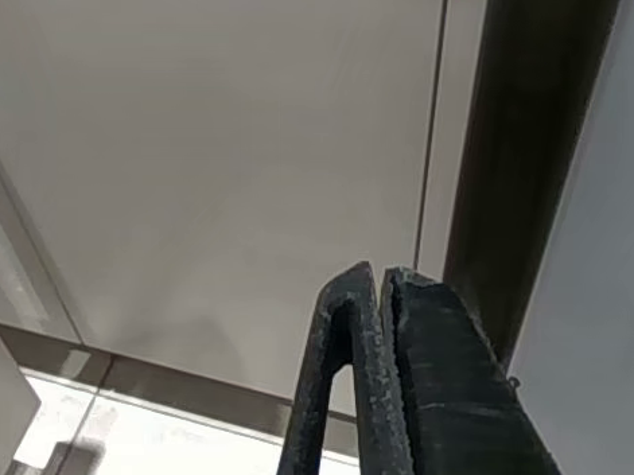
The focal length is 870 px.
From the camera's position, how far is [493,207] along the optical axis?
0.511m

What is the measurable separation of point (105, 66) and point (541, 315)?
0.946 feet

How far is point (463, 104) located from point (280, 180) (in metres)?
0.136

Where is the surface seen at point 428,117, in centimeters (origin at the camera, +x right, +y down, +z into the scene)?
(5.8, -6.2, 46.9)

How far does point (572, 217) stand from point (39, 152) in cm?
38.8

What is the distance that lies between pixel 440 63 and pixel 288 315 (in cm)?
29.2

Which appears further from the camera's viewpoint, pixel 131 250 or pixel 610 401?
pixel 131 250

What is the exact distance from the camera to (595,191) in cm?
36.3

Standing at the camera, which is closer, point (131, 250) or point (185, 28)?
point (185, 28)

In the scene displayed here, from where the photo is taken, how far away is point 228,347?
74.4cm

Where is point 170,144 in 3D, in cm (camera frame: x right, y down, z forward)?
(-9.5, -5.7, 55.7)

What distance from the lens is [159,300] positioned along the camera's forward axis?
2.374 ft

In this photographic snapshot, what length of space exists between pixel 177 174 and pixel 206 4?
149mm

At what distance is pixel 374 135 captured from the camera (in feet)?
1.607

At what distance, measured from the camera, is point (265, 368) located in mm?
750

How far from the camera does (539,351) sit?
1.523ft

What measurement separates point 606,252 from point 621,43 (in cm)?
11.0

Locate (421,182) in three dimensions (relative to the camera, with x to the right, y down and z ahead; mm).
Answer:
(60, -31, 511)

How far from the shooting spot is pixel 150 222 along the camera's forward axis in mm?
636

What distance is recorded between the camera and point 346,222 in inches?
21.95

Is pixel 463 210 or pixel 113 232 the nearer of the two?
pixel 463 210
